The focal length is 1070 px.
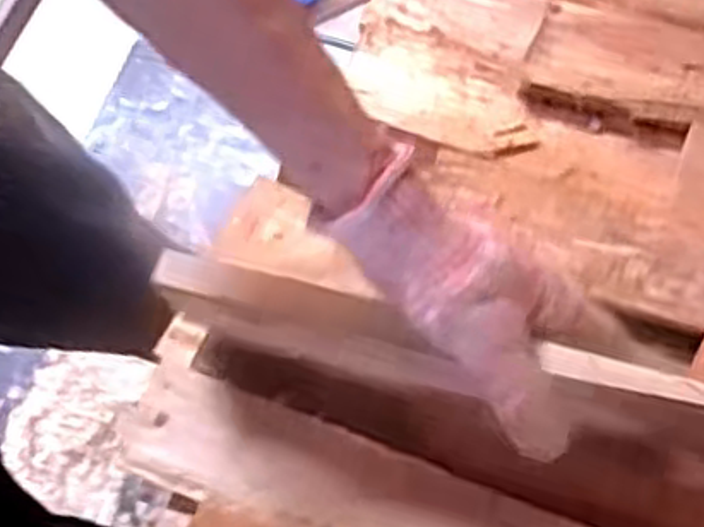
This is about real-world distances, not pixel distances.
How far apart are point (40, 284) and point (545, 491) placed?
1.089ft

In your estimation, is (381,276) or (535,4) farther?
(535,4)

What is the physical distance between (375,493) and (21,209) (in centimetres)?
27.6

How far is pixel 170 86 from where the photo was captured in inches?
57.04

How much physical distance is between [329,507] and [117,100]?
3.271 ft

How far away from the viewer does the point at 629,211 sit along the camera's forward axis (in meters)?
0.61

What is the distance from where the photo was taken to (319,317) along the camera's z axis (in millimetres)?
524

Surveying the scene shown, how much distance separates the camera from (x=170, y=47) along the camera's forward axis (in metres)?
0.44

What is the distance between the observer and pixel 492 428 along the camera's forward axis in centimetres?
57.4

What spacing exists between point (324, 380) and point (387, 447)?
1.99 inches

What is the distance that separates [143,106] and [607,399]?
3.543 feet

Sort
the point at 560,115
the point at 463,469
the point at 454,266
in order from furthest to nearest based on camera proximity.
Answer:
the point at 560,115 > the point at 463,469 > the point at 454,266

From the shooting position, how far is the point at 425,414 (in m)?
0.58

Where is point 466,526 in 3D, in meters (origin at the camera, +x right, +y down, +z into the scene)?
(0.060, 0.137, 0.563)

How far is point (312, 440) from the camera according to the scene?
1.932ft

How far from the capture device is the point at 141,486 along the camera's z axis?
1.27 metres

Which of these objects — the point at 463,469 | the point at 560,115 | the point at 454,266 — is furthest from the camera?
the point at 560,115

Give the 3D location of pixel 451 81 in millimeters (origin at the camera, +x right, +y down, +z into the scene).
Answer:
(64, -117, 682)

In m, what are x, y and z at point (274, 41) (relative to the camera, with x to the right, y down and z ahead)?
(-0.030, -0.087, 0.423)

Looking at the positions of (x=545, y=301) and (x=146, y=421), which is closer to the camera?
(x=545, y=301)

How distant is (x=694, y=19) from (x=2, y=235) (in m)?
0.45

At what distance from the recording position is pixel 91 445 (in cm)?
129.0

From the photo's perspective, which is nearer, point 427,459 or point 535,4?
point 427,459
